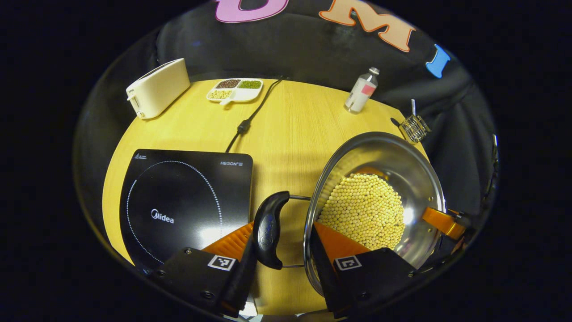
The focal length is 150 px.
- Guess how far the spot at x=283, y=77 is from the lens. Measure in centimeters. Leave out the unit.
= 41.8
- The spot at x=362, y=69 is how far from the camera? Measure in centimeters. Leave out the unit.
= 33.9
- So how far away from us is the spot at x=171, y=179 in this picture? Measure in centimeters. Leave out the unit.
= 16.5
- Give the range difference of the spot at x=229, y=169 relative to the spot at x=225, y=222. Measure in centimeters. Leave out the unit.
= 3.9
